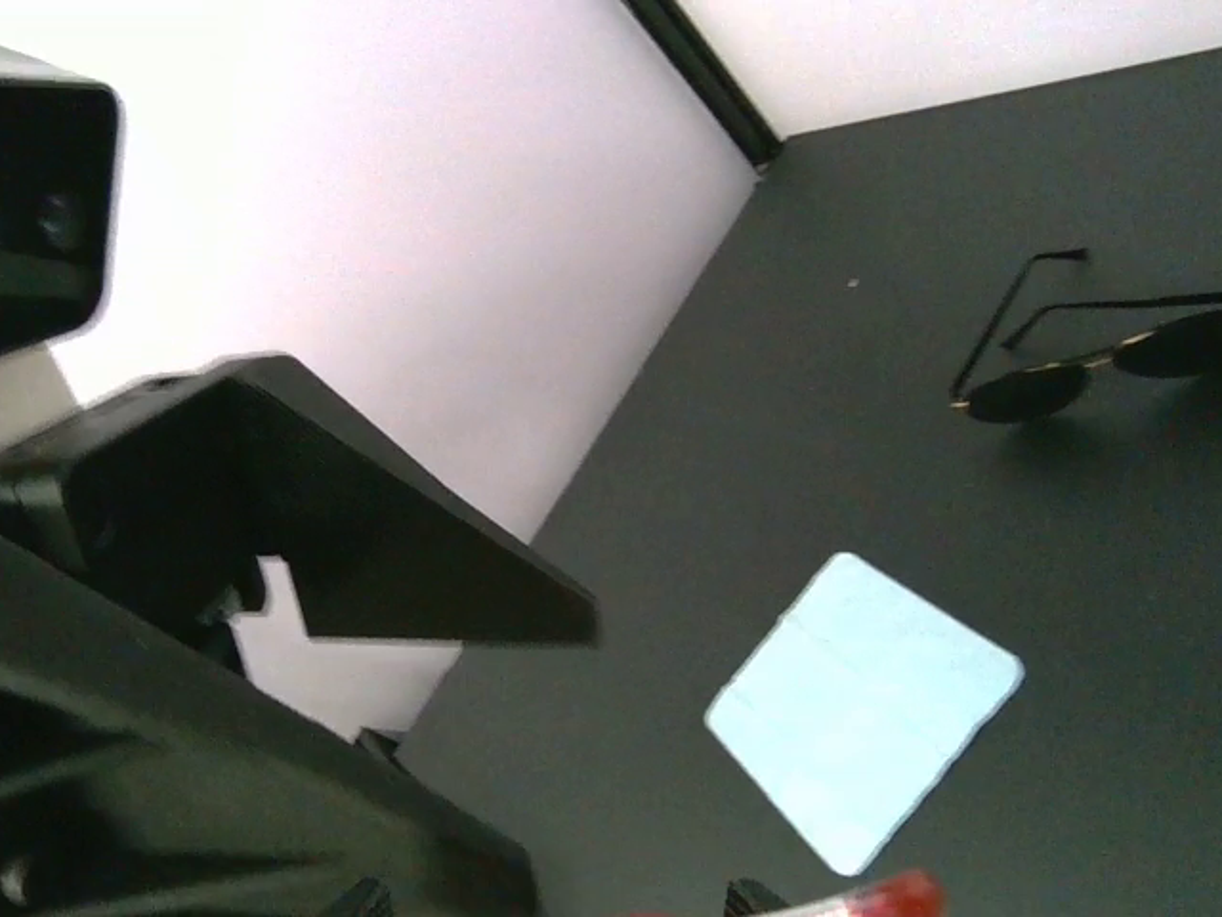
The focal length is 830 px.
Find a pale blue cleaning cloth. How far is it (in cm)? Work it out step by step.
Pixel: (854, 705)
Edges: (773, 802), (936, 607)
Size in pixels = √((936 - 773)² + (802 - 607)²) = 254 px
Real size ≈ 13.9 cm
Distance from the camera = focal length · real size / size in pixels = 830 · 13.9 / 254 = 45.4 cm
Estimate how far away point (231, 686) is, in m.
0.11
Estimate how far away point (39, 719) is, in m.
0.11
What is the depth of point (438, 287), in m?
0.75
